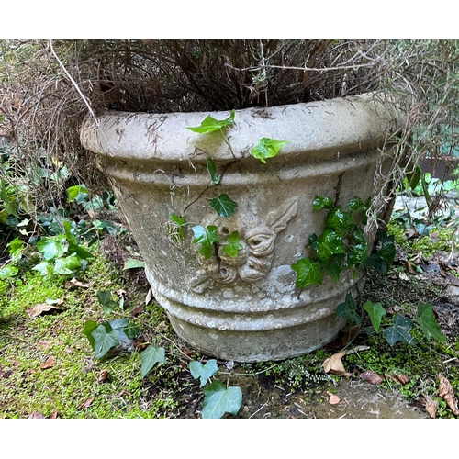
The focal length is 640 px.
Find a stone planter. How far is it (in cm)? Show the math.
Location: (260, 217)
Endpoints: (205, 352), (276, 106)
Size in the image = sqrt((276 - 205)^2 + (352 - 106)^2) = 256 px
Physical size ≈ 37.7 cm
Distance from the camera = focal length * physical size / size in the image = 640 * 37.7 / 256 = 94.2 cm
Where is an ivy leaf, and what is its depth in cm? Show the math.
Location: (213, 124)
Endpoints: (187, 128), (233, 117)
Size in the image = sqrt((233 - 187)^2 + (128 - 117)^2) = 47 px
Physical size ≈ 6.3 cm
Distance from the camera = focal length * physical size / size in the image = 640 * 6.3 / 47 = 85.8 cm
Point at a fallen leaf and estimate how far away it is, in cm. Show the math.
Location: (42, 309)
Endpoints: (27, 312), (60, 307)
Size in the image = sqrt((60 - 27)^2 + (312 - 307)^2) = 33 px
Physical size ≈ 6.9 cm
Distance from the camera = focal length * physical size / size in the image = 640 * 6.9 / 33 = 133.8 cm
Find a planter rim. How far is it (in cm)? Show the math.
Location: (243, 131)
Endpoints: (81, 139), (400, 117)
Size in the image = sqrt((400 - 81)^2 + (139 - 117)^2) = 320 px
Physical size ≈ 44.6 cm
Distance from the camera = focal length * physical size / size in the image = 640 * 44.6 / 320 = 89.2 cm
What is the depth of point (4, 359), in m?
1.190
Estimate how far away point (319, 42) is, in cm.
94.3
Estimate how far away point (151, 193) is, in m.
0.962
